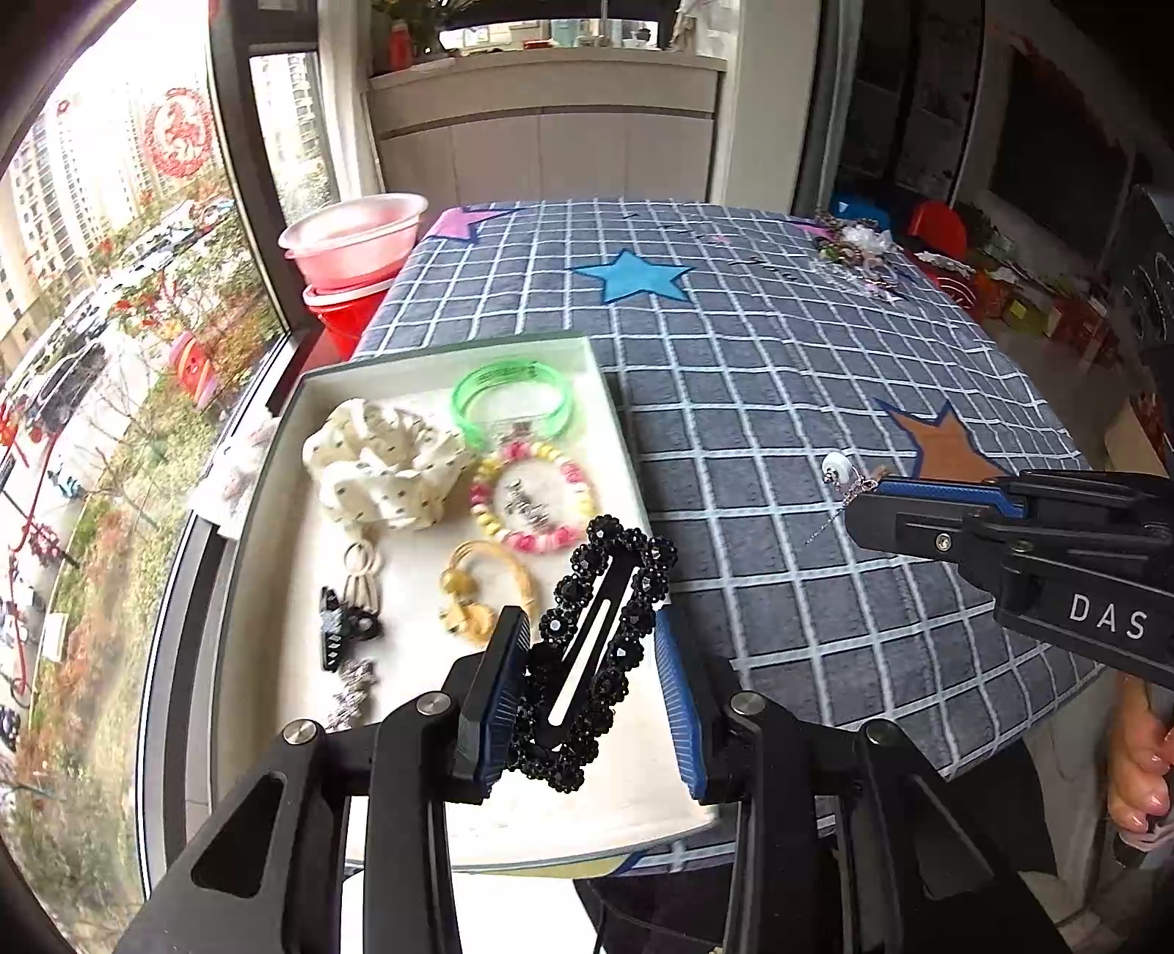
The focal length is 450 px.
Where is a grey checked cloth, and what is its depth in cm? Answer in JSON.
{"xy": [780, 365], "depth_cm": 33.1}
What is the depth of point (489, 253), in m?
0.46
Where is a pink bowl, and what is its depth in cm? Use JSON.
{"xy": [356, 243], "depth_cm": 81.1}
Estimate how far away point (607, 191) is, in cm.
131.6
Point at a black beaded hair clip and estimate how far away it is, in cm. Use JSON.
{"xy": [544, 750], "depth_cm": 10.8}
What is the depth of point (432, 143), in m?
1.07
